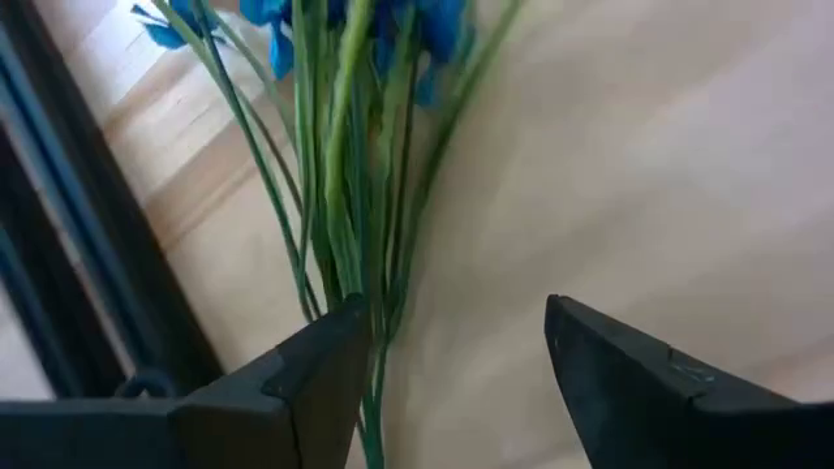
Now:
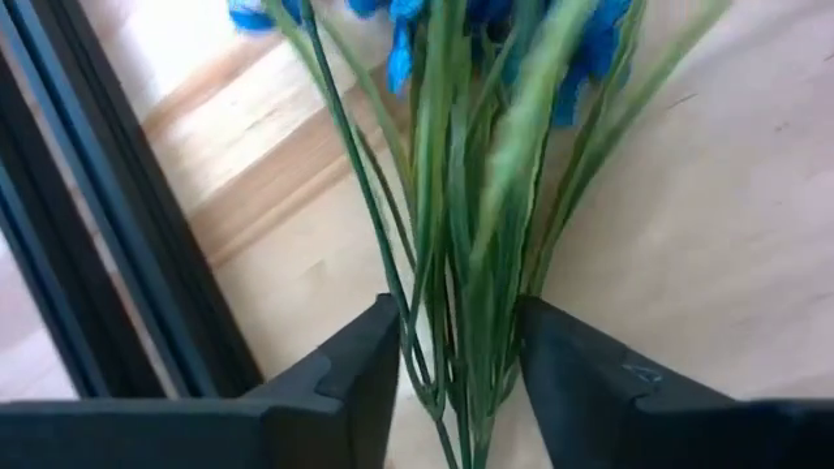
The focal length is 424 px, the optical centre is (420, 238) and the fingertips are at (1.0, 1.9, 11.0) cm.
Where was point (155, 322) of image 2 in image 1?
[115, 303]
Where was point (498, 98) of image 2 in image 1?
[374, 88]
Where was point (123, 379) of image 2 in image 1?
[88, 361]
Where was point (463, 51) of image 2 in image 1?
[329, 44]
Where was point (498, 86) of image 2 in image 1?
[373, 76]
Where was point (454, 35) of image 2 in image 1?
[319, 30]
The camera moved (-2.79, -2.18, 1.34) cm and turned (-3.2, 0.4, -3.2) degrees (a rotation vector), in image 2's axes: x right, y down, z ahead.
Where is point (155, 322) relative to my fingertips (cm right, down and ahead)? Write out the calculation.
Same point in image 1: (115, 303)
Lens distortion: small
With the camera's turn undone = (115, 303) rotated by (3.2, -0.4, 3.2) degrees = (110, 262)
Parallax in y = 262 - 322 = -60 px
Pixels from centre = 262 - 238 = 24 px
Depth = (focal length × move down - pixels from centre × move ahead) / parallax = (424 × (-2.18) - 24 × 1.34) / (-60) = (-924.32 - 32.16) / (-60) = -956.48 / (-60) = 15.9 cm
Right of the camera ≈ -10.1 cm
Down from the camera ≈ 3.2 cm
Offset = (right, down, depth) - fingertips = (-10.1, 3.2, 15.9) - (1.0, 1.9, 11.0) = (-11.1, 1.3, 4.9) cm
Between the fingers? no
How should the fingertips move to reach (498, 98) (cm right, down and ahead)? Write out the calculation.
Same point in image 1: (374, 88)
Lens distortion: small
With the camera's turn undone = (374, 88) rotated by (3.2, -0.4, 3.2) degrees = (379, 58)
Parallax in x = 379 - 498 = -119 px
Pixels from centre = 379 - 420 = -41 px
Depth = (focal length × move right - pixels from centre × move ahead) / parallax = (424 × (-2.79) - (-41) × 1.34) / (-119) = (-1182.96 - (-54.94)) / (-119) = -1128.02 / (-119) = 9.5 cm
Right of the camera = (x - centre x) × depth / focal length = (498 - 420) × 9.5 / 424 = 1.7 cm
Down from the camera = (y - centre y) × depth / focal length = (98 - 238) × 9.5 / 424 = -3.1 cm
Offset = (right, down, depth) - fingertips = (1.7, -3.1, 9.5) - (1.0, 1.9, 11.0) = (0.7, -5.0, -1.5) cm
Between the fingers? no
